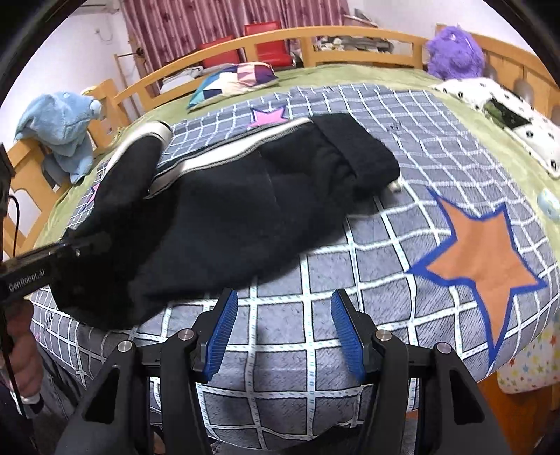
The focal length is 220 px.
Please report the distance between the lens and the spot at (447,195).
Roughly 0.198 m

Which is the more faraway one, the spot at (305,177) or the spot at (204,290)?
The spot at (305,177)

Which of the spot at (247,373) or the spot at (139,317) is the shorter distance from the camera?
The spot at (247,373)

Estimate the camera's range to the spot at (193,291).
Roughly 0.174 m

